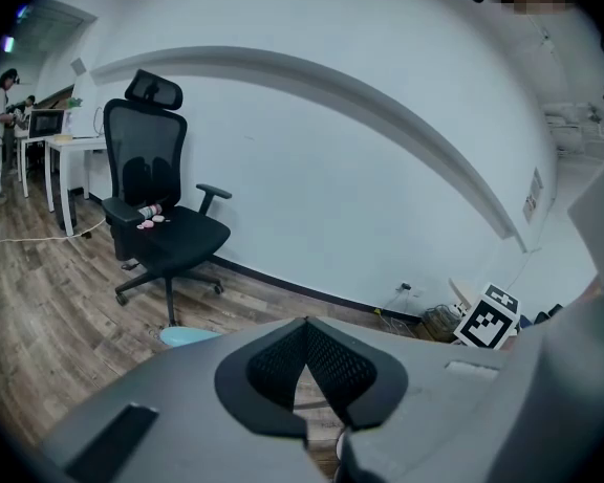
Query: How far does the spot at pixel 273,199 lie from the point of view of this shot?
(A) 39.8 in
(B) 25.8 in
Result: (A) 39.8 in
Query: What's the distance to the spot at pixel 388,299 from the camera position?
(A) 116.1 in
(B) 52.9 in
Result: (B) 52.9 in
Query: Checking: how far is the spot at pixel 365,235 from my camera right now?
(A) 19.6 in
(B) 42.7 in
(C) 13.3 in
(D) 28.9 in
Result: (B) 42.7 in
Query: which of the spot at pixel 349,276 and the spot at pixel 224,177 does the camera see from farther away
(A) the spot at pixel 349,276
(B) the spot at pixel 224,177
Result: (A) the spot at pixel 349,276
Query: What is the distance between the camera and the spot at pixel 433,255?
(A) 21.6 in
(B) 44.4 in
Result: (B) 44.4 in
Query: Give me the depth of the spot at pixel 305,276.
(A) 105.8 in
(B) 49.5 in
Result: (B) 49.5 in
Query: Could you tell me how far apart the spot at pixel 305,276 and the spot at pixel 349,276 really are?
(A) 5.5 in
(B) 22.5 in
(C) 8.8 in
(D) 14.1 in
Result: (D) 14.1 in
